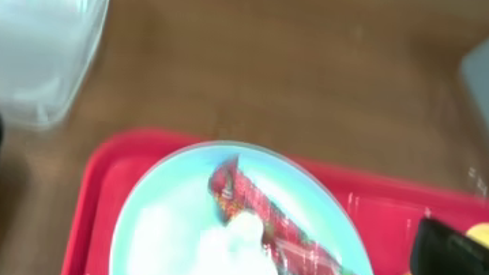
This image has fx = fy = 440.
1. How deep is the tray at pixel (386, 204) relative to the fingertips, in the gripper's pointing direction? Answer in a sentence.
Looking down the gripper's axis, the fingertips are behind the tray at pixel (386, 204) by 8.8 inches.
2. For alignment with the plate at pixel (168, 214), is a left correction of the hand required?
yes
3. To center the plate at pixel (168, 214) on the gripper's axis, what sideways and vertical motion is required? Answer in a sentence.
The gripper should go 0.9 inches to the left and 5.7 inches down.
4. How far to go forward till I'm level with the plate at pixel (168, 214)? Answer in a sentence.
In the gripper's forward direction, the gap from the tips to the plate at pixel (168, 214) measures 6.6 inches.
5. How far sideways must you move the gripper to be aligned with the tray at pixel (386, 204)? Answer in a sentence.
The arm's lateral step to align the jaws with the tray at pixel (386, 204) is 6.2 inches to the right.
